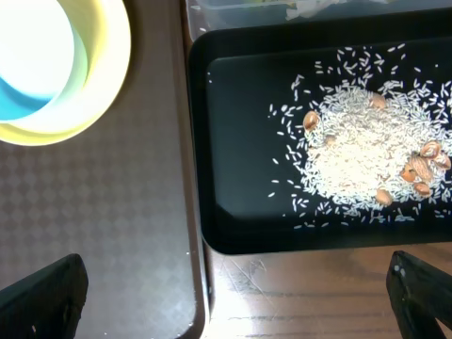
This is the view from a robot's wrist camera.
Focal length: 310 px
wrist-cam fingertip alignment to the black tray at [249, 60] ... right by 0.02 metres, up by 0.04 metres
wrist-cam fingertip alignment to the light blue bowl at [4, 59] ... left by 0.22 metres, up by 0.04 metres
distance camera to the black tray at [249, 60] ... 0.29 metres
